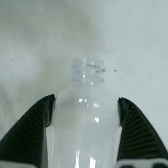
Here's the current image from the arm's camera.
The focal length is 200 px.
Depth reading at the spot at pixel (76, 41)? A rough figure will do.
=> 0.16 m
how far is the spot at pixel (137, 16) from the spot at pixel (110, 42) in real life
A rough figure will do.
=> 0.03 m
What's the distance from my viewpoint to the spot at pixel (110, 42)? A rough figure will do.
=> 0.16 m
